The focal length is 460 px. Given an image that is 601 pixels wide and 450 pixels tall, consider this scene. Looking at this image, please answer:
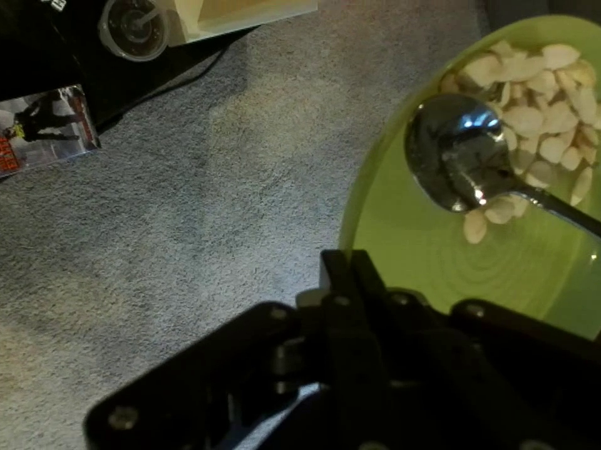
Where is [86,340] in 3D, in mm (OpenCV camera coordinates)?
(-614, 332, 1271)

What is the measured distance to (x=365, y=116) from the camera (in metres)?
1.614

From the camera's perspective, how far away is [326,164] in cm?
157.6

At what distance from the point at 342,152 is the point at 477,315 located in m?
1.509

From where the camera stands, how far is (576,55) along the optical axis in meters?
0.209

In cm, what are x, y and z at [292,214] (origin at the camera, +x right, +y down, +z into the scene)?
(-3.1, -3.5, 155.5)

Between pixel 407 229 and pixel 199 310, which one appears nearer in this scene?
pixel 407 229

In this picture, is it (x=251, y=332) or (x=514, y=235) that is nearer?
(x=251, y=332)

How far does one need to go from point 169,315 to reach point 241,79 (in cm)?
74.9

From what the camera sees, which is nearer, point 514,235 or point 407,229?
point 407,229

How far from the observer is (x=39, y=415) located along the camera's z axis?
1.247 meters

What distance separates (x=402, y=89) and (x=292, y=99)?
470mm

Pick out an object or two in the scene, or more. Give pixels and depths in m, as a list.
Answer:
- plate (486, 275): 0.233 m
- spoon (477, 175): 0.196 m

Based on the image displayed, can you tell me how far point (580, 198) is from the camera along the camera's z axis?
0.240 m

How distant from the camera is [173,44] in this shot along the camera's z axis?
771mm

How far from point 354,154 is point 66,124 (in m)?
1.082

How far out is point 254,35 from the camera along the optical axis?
4.299 ft

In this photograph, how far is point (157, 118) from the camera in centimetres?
122.1
